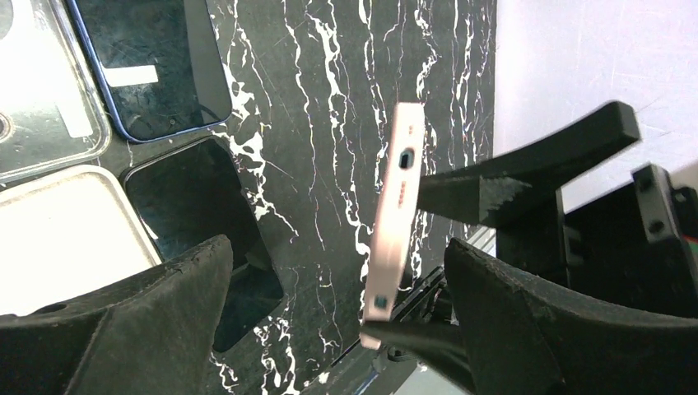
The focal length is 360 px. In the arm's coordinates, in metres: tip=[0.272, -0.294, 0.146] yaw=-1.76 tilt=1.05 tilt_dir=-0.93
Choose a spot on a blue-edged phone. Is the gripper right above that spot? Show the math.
Blue-edged phone: at (148, 66)
Going straight down, the gripper lands at: (191, 204)
Error right in the picture ≈ -0.022 m
Error up in the picture ≈ 0.081 m
Picture right, in the arm's axes = (cos(yaw), sin(yaw)) = (cos(-1.76), sin(-1.76)) = (-0.188, -0.982)
Picture up, in the arm's axes = (-sin(yaw), cos(yaw)) = (0.982, -0.188)
Move = error right × picture right + error up × picture up = -0.022 × (-0.188, -0.982) + 0.081 × (0.982, -0.188) = (0.084, 0.006) m
New position = tip + move = (0.272, -0.294) + (0.084, 0.006) = (0.356, -0.288) m
Distance to move = √(0.084² + 0.006²) = 0.084 m
Lined up (within 0.02 m)? 0.084 ≥ 0.02, so no
